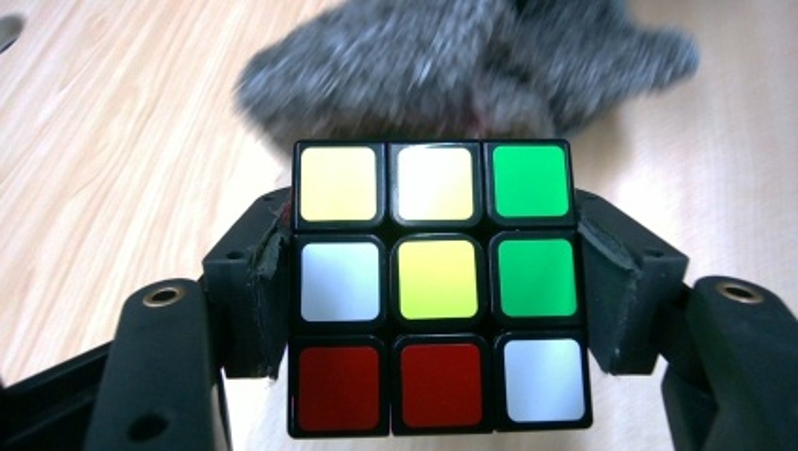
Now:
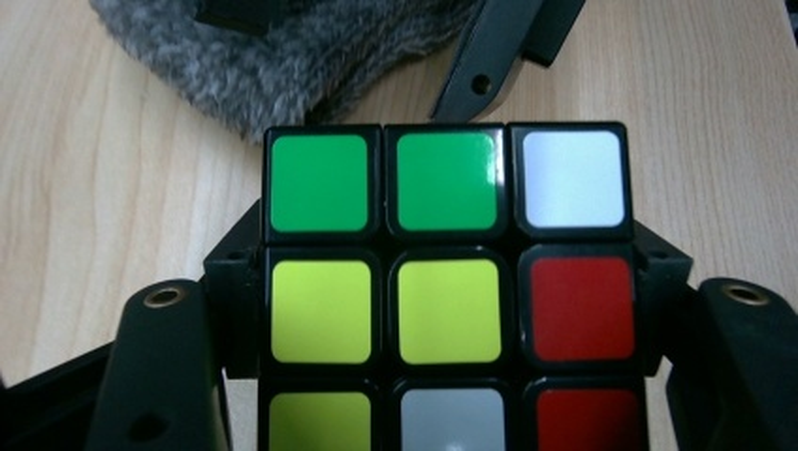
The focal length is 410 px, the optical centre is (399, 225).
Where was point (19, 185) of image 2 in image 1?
[186, 242]
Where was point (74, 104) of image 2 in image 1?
[225, 181]
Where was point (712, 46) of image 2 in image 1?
[772, 156]
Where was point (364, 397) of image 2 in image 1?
moved
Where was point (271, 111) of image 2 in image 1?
hidden
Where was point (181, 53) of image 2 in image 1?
hidden
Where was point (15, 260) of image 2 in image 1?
hidden
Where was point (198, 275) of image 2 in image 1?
hidden
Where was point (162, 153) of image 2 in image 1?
hidden
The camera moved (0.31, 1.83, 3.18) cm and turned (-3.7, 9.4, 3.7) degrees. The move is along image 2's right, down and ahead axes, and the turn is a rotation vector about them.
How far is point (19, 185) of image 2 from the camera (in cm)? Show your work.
In image 1: (186, 242)
Lens distortion: small
With the camera's turn undone = (186, 242) rotated by (3.7, -9.4, -3.7) degrees = (93, 233)
Shift in x = 93 - 19 = 74 px
Pixels from centre = 93 - 399 = -306 px
Depth = (focal length · move right - pixels from centre · move ahead) / shift = (410 · 0.31 - (-306) · 3.18) / 74 = (127.1 - (-973.08)) / 74 = 1100.18 / 74 = 14.9 cm
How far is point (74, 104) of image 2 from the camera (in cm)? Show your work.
In image 1: (225, 181)
Lens distortion: small
With the camera's turn undone = (225, 181) rotated by (3.7, -9.4, -3.7) degrees = (133, 164)
Shift in y = 164 - 104 = 60 px
Pixels from centre = 164 - 225 = -61 px
Depth = (focal length · move down - pixels from centre · move ahead) / shift = (410 · 1.83 - (-61) · 3.18) / 60 = (750.3 - (-193.98)) / 60 = 944.28 / 60 = 15.7 cm
